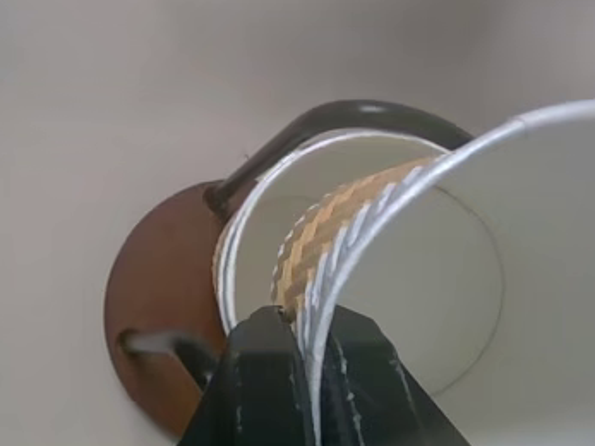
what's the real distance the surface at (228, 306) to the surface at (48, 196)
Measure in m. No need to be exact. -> 0.12m or so.
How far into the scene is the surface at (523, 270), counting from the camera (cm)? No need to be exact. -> Maybe 14cm.
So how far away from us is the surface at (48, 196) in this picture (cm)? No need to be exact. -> The depth is 25cm.
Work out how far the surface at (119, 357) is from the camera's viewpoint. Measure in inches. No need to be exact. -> It's about 10in away.
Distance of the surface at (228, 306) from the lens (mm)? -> About 157mm.
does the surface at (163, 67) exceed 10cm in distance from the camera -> yes
